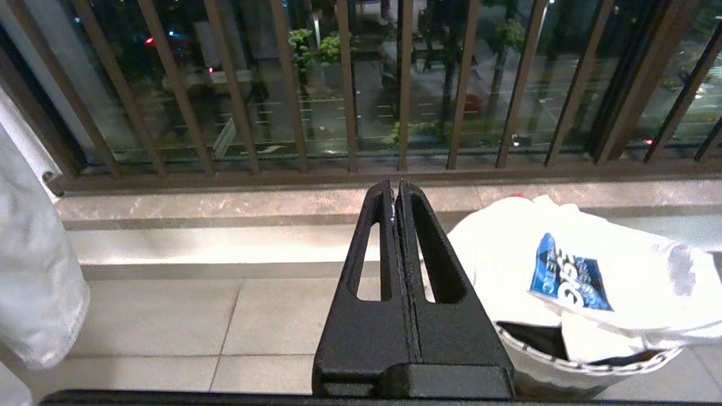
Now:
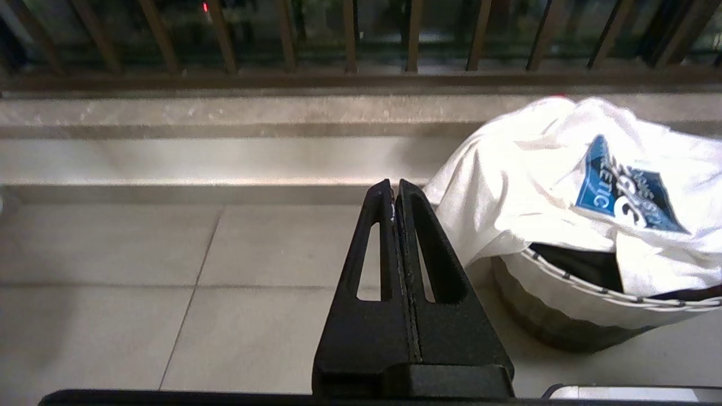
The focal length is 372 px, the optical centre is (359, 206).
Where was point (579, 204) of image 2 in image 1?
[532, 289]
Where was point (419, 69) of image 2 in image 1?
[408, 168]
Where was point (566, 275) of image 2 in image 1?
[524, 347]
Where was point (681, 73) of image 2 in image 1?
[618, 168]
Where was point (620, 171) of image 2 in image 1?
[565, 260]
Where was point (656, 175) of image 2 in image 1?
[594, 261]
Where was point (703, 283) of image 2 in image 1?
[627, 351]
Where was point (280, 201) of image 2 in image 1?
[293, 274]
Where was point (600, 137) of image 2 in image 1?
[547, 235]
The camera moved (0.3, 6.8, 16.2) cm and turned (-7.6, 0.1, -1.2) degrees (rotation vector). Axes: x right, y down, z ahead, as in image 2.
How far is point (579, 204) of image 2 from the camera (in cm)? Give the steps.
Same point in image 1: (532, 289)
Lens distortion: small
Corrected for the turn = (532, 289) rotated by (7.6, -0.1, 1.2) degrees = (526, 242)
Shift in x = 526 − 579 = -53 px
Pixels from centre = 526 − 359 = 167 px
Depth = (focal length × move right − pixels from centre × move ahead) / shift = (372 × 0.3 − 167 × 16.2) / (-53) = (111.6 − 2705.4) / (-53) = -2593.8 / (-53) = 48.9 cm
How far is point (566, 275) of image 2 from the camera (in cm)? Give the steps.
Same point in image 1: (524, 347)
Lens distortion: small
Corrected for the turn = (524, 347) rotated by (7.6, -0.1, 1.2) degrees = (514, 296)
Shift in x = 514 − 566 = -52 px
Pixels from centre = 514 − 359 = 155 px
Depth = (focal length × move right − pixels from centre × move ahead) / shift = (372 × 0.3 − 155 × 16.2) / (-52) = (111.6 − 2511) / (-52) = -2399.4 / (-52) = 46.1 cm
